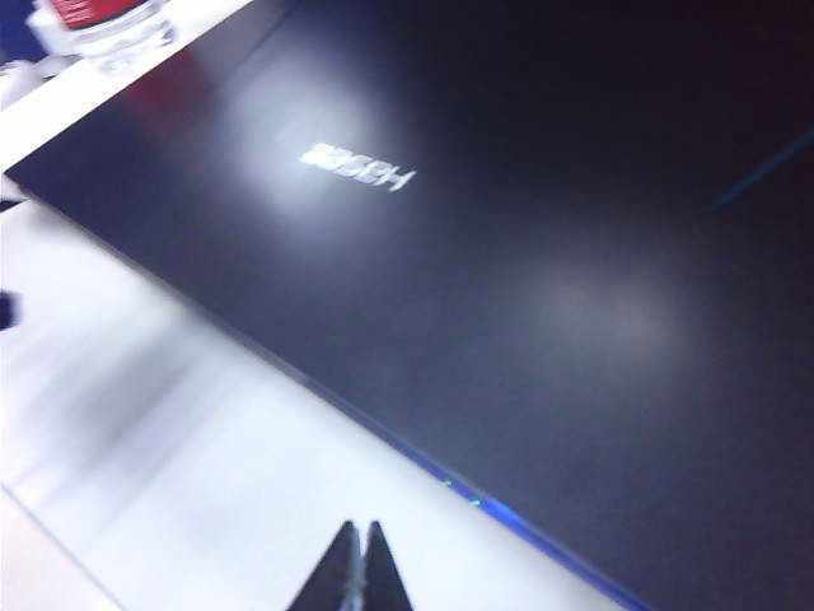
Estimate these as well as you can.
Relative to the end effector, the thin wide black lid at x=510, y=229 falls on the right.
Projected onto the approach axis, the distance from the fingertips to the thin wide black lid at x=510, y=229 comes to 4 inches.
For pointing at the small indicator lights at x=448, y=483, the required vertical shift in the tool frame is down.
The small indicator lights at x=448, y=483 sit 5 inches from the camera.
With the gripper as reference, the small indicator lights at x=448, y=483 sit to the right.
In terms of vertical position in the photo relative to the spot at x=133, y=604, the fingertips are further up.
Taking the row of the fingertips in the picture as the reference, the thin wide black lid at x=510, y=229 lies above it.
